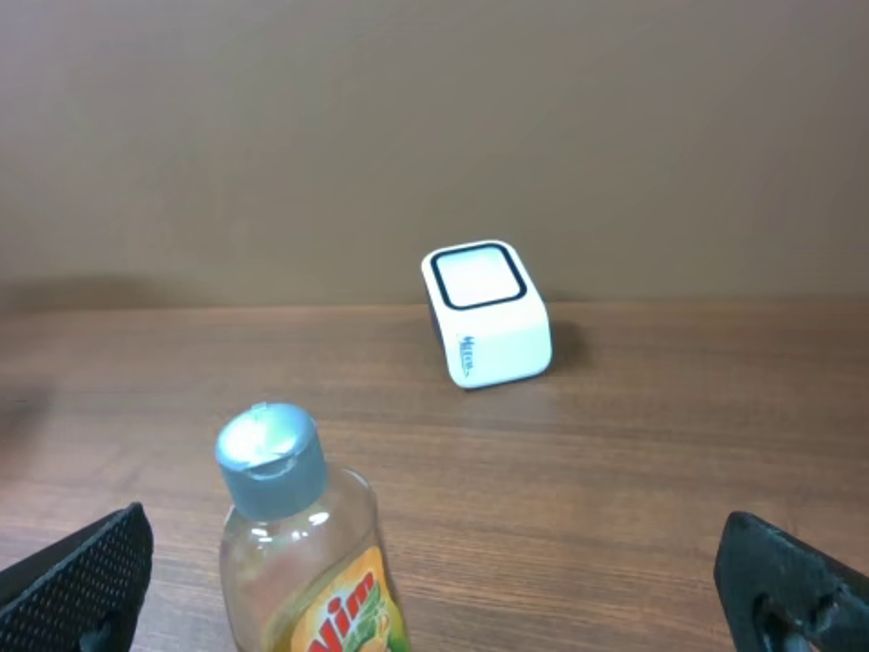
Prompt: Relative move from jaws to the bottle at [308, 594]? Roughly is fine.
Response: left 40 mm, down 85 mm, forward 62 mm

